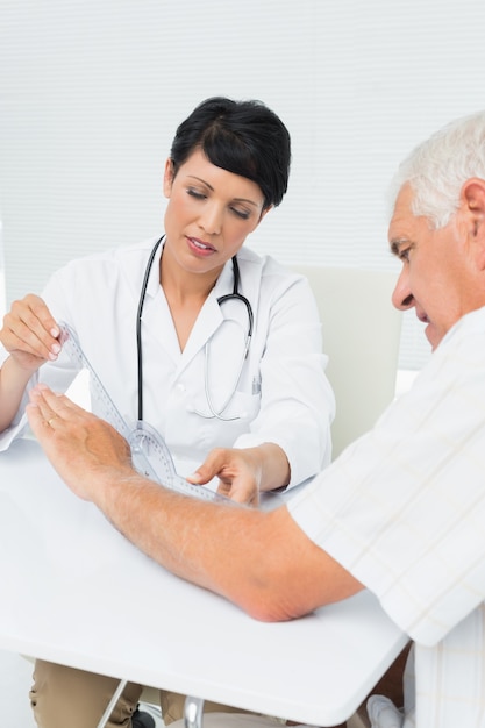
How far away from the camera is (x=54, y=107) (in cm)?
420

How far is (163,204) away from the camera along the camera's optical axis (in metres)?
4.04

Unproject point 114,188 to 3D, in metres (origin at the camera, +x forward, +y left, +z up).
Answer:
(4.12, 0.62, 0.85)

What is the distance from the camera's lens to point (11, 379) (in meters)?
1.61

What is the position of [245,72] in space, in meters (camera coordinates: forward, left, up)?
(3.75, -0.02, 1.28)

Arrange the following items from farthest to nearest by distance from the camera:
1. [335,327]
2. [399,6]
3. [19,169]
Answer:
1. [19,169]
2. [399,6]
3. [335,327]

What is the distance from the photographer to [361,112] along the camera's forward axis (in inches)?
141

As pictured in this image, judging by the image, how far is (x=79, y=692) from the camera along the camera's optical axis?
1301 mm

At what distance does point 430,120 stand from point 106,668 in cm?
307

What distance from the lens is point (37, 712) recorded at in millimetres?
1325

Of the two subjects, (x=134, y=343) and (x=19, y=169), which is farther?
(x=19, y=169)

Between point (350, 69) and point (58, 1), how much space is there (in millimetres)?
1526

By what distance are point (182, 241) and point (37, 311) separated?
0.34 meters

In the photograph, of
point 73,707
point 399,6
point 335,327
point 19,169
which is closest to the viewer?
point 73,707

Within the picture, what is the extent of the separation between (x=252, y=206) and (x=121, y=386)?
45cm

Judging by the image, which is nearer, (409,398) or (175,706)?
(409,398)

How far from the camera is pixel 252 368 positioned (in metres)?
1.70

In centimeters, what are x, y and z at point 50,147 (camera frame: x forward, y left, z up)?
(425, 96, 108)

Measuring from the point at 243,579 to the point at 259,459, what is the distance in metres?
0.44

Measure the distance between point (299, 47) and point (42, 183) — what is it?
4.89 ft

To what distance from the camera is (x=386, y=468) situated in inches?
32.6

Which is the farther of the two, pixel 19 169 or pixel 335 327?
pixel 19 169

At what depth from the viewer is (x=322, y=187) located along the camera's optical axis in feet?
12.2
